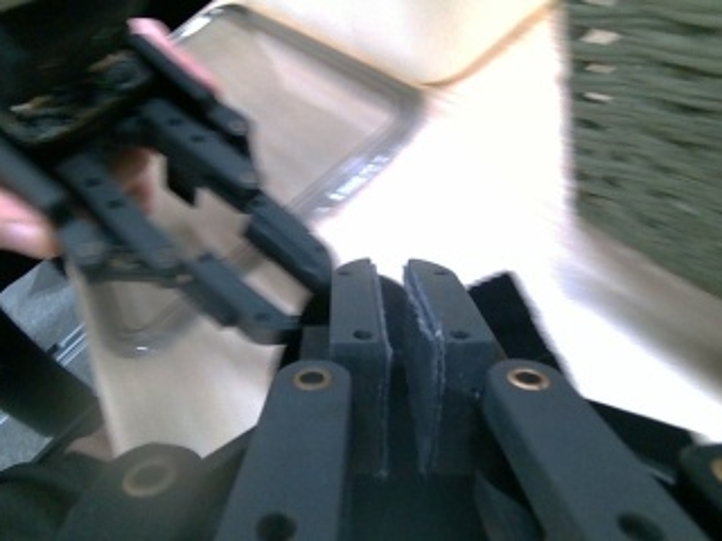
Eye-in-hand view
So how far away from us is the surface at (375, 127) in this picture? -> about 0.255 m
So how far away from us is the surface at (170, 334) in this picture? -> about 0.230 m
So how far away from us is the surface at (62, 431) in this picture? -> about 0.459 m
So how far away from us is the surface at (495, 258) in this picture? -> about 0.187 m
